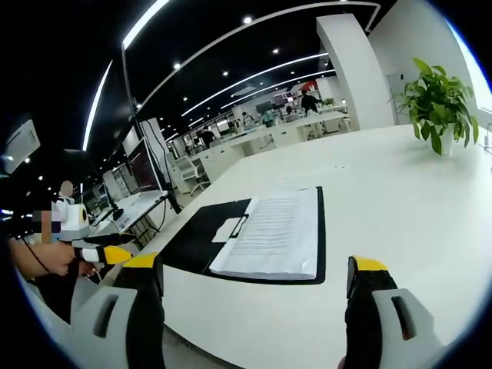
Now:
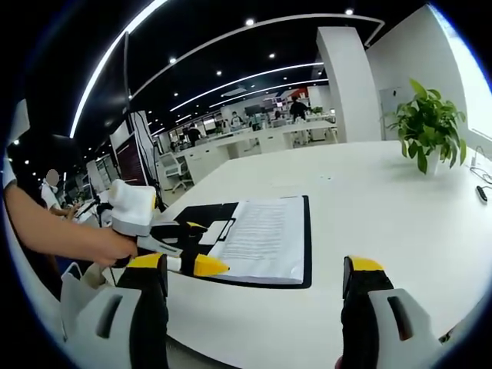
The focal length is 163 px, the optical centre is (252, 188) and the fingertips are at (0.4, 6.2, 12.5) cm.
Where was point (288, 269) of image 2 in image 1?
[299, 264]
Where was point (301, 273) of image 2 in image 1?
[314, 267]
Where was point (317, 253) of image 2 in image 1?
[330, 246]
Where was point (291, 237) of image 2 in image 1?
[304, 230]
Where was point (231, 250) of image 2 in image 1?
[243, 246]
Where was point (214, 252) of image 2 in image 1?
[226, 249]
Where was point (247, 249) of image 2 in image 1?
[258, 244]
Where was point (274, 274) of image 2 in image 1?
[284, 270]
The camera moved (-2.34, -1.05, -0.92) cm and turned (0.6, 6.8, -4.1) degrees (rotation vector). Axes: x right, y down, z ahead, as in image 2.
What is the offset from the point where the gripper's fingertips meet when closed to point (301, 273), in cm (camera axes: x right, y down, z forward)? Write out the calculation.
In image 1: (314, 267)
Lens distortion: significant, but it mostly cancels in the depth
Corrected for the turn = (314, 267) rotated by (-0.6, -6.8, 4.1) degrees = (287, 270)
Parallax in x = 287 - 301 = -14 px
Pixels from centre = 287 - 252 = 35 px
Depth = (focal length * move right - pixels from centre * move ahead) / parallax = (163 * (-2.34) - 35 * (-0.92)) / (-14) = (-381.42 - (-32.2)) / (-14) = -349.22 / (-14) = 24.9 cm
Right of the camera ≈ 8.7 cm
Down from the camera ≈ 15.0 cm
From the fingertips = (right, down, depth) - fingertips = (8.7, 15.0, 24.9) - (0.4, 6.2, 12.5) = (8.3, 8.8, 12.4) cm
Between the fingers? no
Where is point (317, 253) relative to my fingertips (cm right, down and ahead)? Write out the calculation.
In image 1: (330, 246)
Lens distortion: too large to triangulate
Depth ≈ 28.8 cm
Right of the camera ≈ 12.9 cm
Down from the camera ≈ 13.0 cm
From the fingertips = (right, down, depth) - fingertips = (12.9, 13.0, 28.8) - (0.4, 6.2, 12.5) = (12.5, 6.8, 16.3) cm
Between the fingers? no
